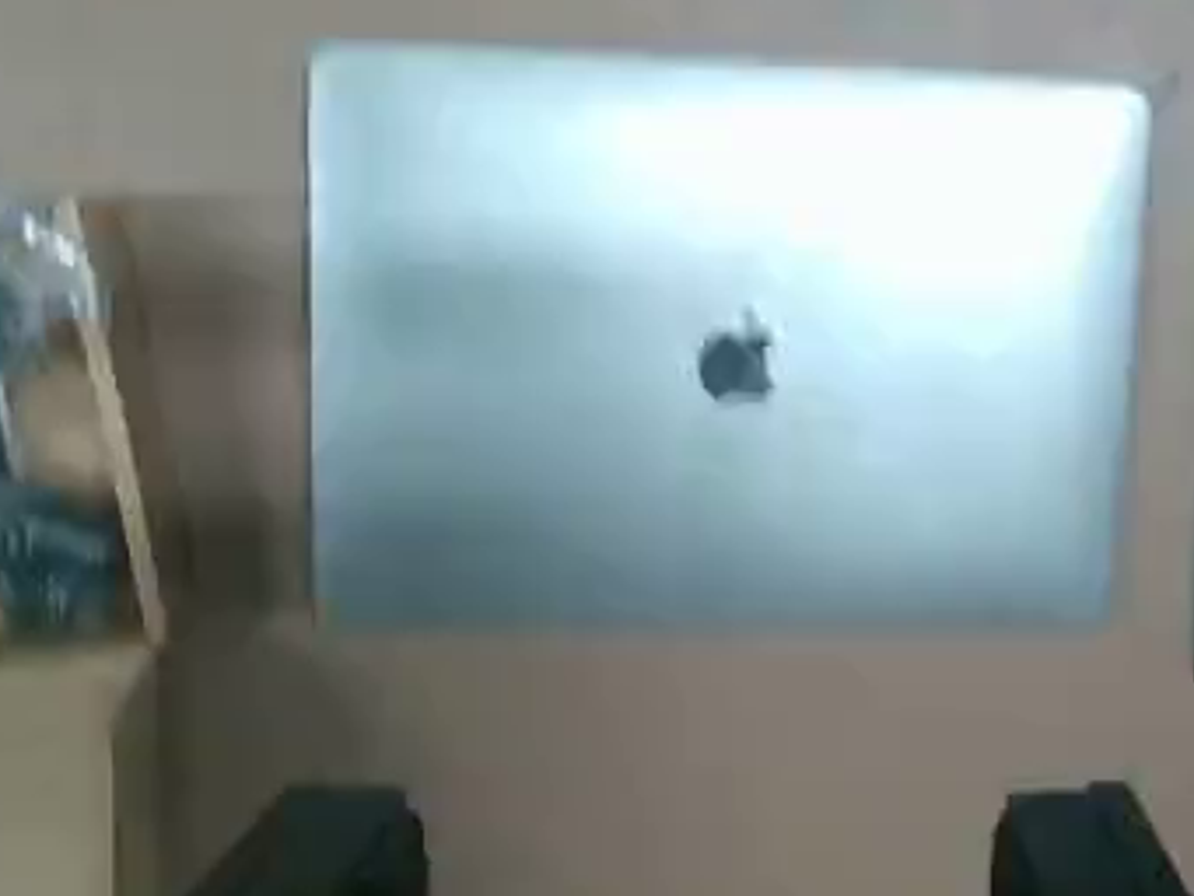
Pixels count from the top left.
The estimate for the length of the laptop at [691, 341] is 12 inches.
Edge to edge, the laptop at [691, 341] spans 8 inches.
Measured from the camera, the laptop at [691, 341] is 20 inches away.
